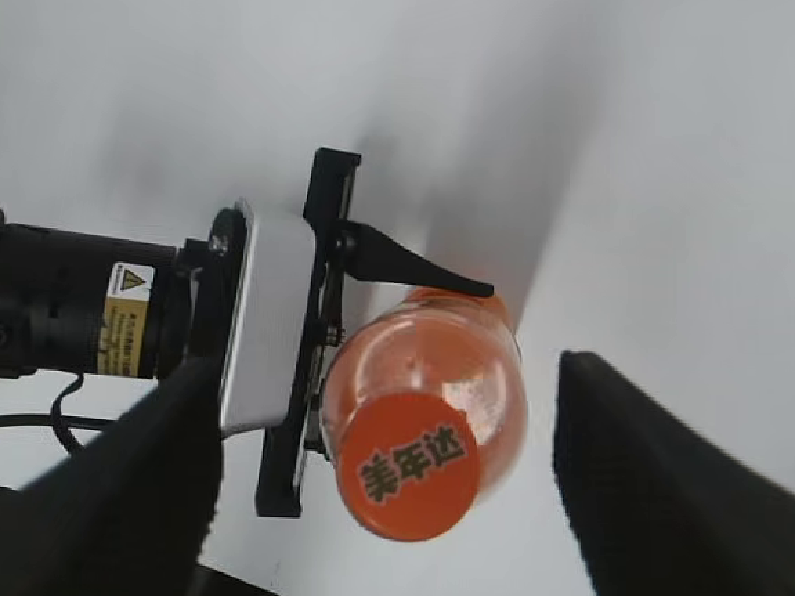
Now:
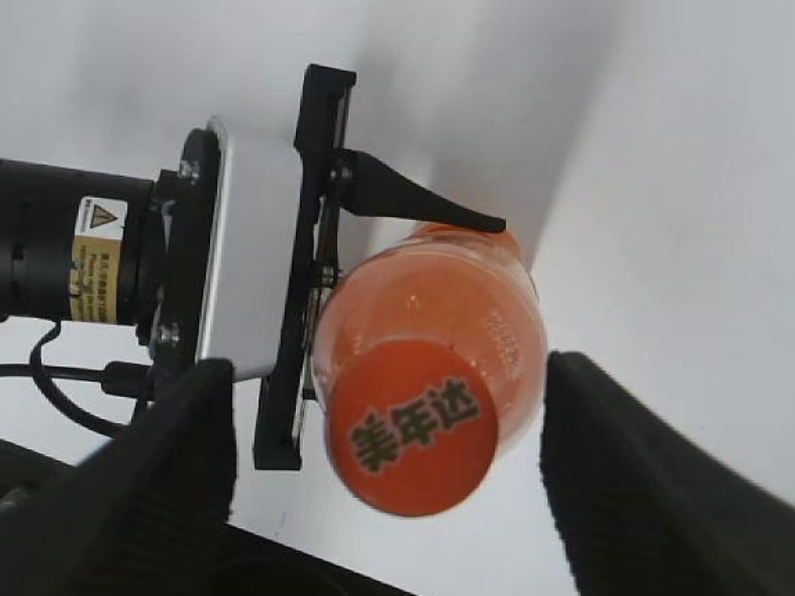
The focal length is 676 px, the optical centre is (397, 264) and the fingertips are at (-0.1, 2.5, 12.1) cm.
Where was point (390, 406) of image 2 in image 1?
[391, 448]
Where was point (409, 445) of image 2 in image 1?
[407, 480]
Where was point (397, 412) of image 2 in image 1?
[397, 452]
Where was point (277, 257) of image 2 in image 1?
[291, 320]
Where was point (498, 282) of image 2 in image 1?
[484, 344]
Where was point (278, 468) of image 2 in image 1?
[279, 515]
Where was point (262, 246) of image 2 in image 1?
[278, 309]
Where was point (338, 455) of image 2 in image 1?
[348, 488]
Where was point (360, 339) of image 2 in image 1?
[364, 392]
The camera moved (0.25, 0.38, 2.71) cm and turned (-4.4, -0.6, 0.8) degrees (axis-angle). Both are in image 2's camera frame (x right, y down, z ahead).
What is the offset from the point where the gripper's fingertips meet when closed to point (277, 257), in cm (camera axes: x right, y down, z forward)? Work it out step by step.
Same point in image 1: (291, 320)
Lens distortion: small
Corrected for the turn = (291, 320) rotated by (4.4, 0.6, -0.8) degrees = (299, 269)
Disparity in x = 299 − 277 = 22 px
Pixels from centre = 299 − 397 = -98 px
Depth = (focal length × move right − pixels from centre × move ahead) ÷ disparity = (676 × 0.25 − (-98) × 2.71) ÷ 22 = (169 − (-265.58)) ÷ 22 = 434.58 ÷ 22 = 19.8 cm
Right of the camera = (x − centre x) × depth ÷ focal length = (277 − 397) × 19.8 ÷ 676 = -3.5 cm
Down from the camera = (y − centre y) × depth ÷ focal length = (257 − 264) × 19.8 ÷ 676 = -0.2 cm
Offset = (right, down, depth) − fingertips = (-3.5, -0.2, 19.8) − (-0.1, 2.5, 12.1) = (-3.4, -2.7, 7.7) cm
Would the fingertips close on that exact spot? no
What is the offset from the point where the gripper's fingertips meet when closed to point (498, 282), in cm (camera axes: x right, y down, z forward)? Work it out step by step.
Same point in image 1: (484, 344)
Lens distortion: small
Corrected for the turn = (484, 344) rotated by (4.4, 0.6, -0.8) degrees = (491, 291)
Disparity in y = 291 − 282 = 9 px, too small to triangulate
Depth by eye ≈ 16.4 cm
Right of the camera = (x − centre x) × depth ÷ focal length = (498 − 397) × 16.4 ÷ 676 = 2.5 cm
Down from the camera = (y − centre y) × depth ÷ focal length = (282 − 264) × 16.4 ÷ 676 = 0.4 cm
Offset = (right, down, depth) − fingertips = (2.5, 0.4, 16.4) − (-0.1, 2.5, 12.1) = (2.6, -2.1, 4.3) cm
Would the fingertips close on that exact spot? no
